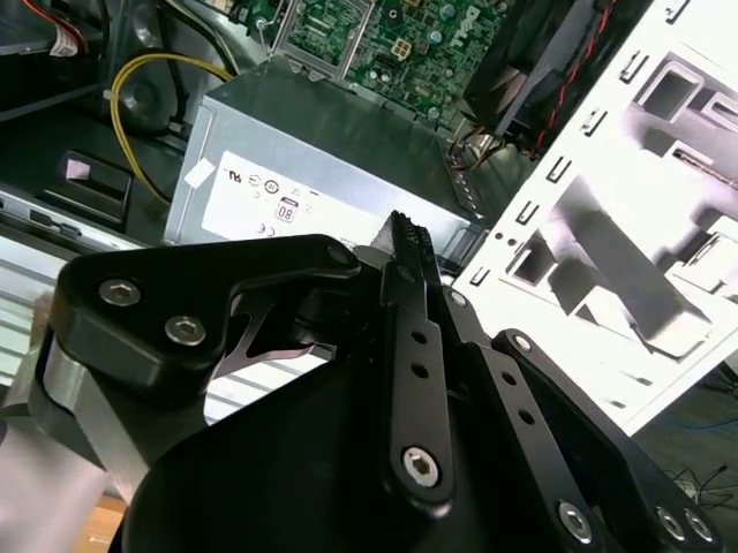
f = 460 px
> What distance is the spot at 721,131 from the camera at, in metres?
I'd estimate 0.339 metres.
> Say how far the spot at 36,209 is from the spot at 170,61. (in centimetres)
Somewhere around 16.7 centimetres.
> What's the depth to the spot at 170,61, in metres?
0.326 metres from the camera.
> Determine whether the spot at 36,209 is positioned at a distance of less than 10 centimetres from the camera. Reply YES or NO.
NO
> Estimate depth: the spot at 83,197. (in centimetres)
22.0 centimetres, roughly.
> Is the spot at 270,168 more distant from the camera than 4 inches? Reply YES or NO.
YES
